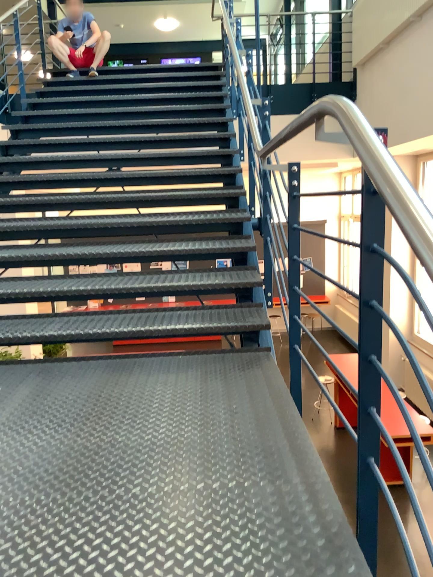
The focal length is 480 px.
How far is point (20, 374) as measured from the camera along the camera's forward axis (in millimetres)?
2311

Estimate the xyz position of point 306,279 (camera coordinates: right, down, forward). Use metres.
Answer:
(0.39, -0.01, 2.04)

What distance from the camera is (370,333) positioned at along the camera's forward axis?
3.81 ft

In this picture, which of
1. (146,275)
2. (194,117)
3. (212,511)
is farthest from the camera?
(194,117)

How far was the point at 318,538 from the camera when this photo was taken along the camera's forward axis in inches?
44.2

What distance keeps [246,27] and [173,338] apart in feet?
7.60

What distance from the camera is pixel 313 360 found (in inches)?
69.6

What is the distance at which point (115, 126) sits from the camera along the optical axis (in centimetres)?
464

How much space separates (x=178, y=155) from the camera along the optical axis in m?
4.15

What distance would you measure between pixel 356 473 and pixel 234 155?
3111mm

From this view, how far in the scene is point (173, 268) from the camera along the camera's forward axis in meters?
2.98

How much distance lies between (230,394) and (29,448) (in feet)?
2.58

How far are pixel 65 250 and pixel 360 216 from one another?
7.63 feet

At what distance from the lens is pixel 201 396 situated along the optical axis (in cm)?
196

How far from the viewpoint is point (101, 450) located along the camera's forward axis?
155 centimetres

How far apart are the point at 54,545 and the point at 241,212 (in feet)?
8.74

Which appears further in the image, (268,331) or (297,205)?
(268,331)

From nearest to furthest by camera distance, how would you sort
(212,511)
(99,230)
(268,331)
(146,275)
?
(212,511), (268,331), (146,275), (99,230)

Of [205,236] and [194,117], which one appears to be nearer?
[205,236]

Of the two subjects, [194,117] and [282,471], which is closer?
[282,471]

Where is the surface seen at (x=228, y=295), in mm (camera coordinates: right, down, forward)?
(72, 78, 2844)

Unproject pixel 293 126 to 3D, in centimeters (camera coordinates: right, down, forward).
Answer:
(20, -41, 126)

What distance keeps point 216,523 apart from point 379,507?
397mm
